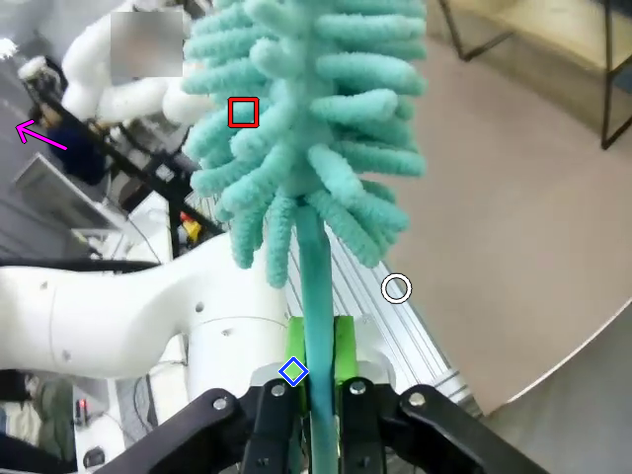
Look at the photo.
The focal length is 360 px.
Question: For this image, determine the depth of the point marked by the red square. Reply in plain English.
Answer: I'd say 0.096m.

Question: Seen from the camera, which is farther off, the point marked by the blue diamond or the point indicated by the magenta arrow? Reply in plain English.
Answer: The point indicated by the magenta arrow, by depth.

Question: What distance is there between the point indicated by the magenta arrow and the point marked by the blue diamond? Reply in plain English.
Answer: Around 3.909m, point to point.

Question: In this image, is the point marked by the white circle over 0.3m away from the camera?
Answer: Yes.

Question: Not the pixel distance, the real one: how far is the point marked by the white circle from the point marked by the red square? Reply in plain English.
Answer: Just about 0.626m.

